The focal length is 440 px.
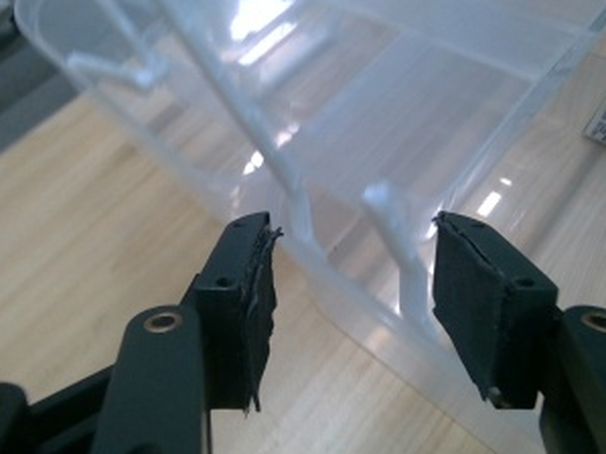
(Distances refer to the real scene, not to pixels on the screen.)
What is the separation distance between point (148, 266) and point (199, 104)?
156mm

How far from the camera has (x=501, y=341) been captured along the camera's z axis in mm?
75

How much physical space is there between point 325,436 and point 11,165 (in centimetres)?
34.6

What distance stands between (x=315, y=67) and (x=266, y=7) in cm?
11.0

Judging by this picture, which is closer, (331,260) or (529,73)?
(331,260)

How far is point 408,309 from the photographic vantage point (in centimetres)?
26.7

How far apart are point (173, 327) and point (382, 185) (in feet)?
0.828

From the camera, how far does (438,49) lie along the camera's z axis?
0.380m

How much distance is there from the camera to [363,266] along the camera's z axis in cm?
28.6

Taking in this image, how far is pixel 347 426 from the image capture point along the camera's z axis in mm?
241

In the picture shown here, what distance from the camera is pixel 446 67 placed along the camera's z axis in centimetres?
36.7

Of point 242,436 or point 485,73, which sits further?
point 485,73

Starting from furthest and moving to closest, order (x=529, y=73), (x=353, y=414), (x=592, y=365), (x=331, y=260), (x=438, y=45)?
(x=438, y=45) → (x=529, y=73) → (x=331, y=260) → (x=353, y=414) → (x=592, y=365)

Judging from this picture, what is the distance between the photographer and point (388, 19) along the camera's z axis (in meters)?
0.411

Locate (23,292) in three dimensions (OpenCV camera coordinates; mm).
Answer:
(-199, 47, 315)

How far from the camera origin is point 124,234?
1.076ft

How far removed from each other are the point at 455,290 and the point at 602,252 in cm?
23.1

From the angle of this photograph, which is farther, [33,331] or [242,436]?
[33,331]

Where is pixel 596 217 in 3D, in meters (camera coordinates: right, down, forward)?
(0.189, -0.006, 0.278)

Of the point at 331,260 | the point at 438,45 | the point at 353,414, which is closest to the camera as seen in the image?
the point at 353,414

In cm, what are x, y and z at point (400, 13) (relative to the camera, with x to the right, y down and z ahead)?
(9.3, -20.3, 41.3)

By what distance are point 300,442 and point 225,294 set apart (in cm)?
19.8

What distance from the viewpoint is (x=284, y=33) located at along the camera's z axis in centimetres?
41.9
